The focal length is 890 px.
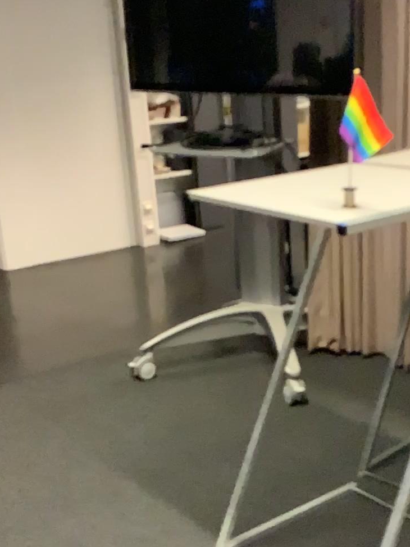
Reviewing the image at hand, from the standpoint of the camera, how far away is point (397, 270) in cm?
390

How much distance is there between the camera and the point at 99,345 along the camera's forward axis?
14.7 feet

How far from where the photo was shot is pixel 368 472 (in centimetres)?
306

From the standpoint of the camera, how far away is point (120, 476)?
317 cm

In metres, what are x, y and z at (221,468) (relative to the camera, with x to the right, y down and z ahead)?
(0.06, 0.70, 3.19)

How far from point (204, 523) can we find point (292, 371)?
64 cm

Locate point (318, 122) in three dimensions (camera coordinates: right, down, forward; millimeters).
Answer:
(508, -675, 4018)

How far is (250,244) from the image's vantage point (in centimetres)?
420

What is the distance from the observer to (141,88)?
3.92 metres

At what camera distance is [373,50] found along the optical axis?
373 cm

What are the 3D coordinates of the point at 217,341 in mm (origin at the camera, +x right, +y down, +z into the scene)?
(60, 334, 4382)

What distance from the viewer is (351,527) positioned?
2.73 m

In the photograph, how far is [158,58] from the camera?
393cm
